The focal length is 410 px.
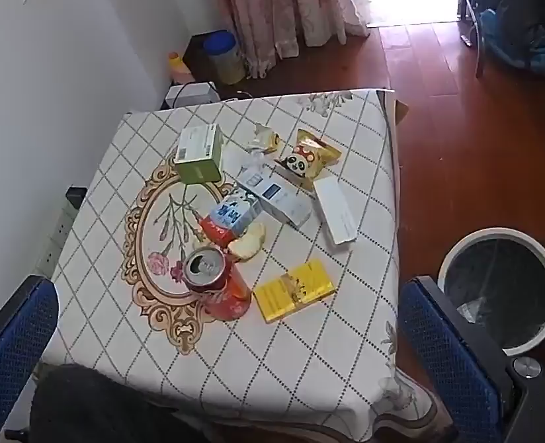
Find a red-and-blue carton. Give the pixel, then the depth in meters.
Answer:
(228, 217), 0.602 meters

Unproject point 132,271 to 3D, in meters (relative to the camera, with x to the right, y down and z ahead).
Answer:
(-0.219, 0.084, 0.619)

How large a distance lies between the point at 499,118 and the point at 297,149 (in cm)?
90.0

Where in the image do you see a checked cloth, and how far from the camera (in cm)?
(325, 367), 48.1 cm

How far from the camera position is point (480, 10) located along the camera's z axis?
119.7cm

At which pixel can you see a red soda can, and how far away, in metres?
(217, 283), 0.460 metres

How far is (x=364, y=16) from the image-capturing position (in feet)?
5.320

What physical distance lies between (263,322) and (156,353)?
0.511 ft

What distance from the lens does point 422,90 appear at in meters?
1.290

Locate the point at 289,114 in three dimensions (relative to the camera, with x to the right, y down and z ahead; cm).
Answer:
(3.3, -19.9, 74.1)

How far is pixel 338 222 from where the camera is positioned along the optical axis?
0.539m

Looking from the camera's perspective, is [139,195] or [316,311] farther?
[139,195]

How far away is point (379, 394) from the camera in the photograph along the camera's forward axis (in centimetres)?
45.2

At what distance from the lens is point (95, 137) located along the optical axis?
105.8 cm

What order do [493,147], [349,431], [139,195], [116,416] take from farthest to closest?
[493,147]
[139,195]
[349,431]
[116,416]

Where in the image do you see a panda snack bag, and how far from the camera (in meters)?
(309, 158), 0.619 meters

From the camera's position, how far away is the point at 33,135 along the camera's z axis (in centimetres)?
81.9

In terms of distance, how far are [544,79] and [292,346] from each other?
1.354 m

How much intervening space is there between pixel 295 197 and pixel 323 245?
0.099 m

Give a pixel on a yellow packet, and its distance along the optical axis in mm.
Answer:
(294,288), 539 mm

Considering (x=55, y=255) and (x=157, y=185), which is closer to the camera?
(x=157, y=185)

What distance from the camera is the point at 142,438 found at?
45.1 centimetres

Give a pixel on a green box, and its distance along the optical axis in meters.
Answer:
[200,151], 0.654 meters
